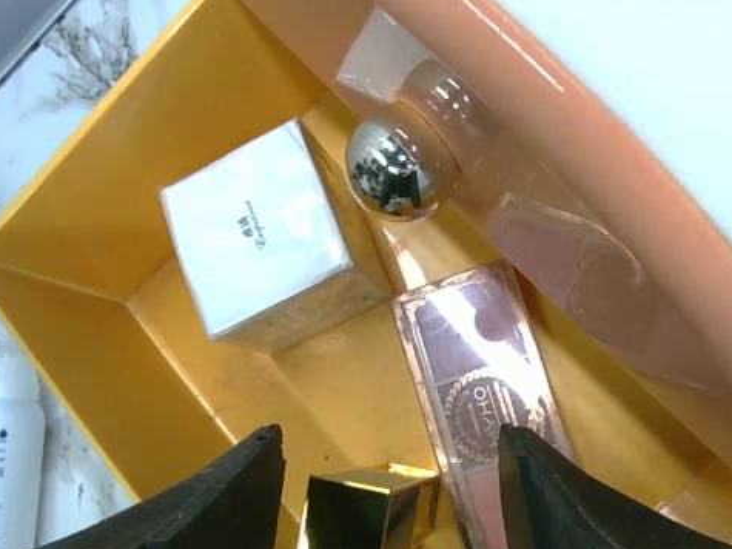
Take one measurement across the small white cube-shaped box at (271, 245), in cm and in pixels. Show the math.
Physical size ~ 6.9 cm
Edges: (229, 155), (313, 333)
Size in pixels = sqrt((313 - 229)**2 + (333 - 155)**2) = 197 px
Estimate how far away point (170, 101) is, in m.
0.20
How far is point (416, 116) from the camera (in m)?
0.11
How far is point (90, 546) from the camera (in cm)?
7.8
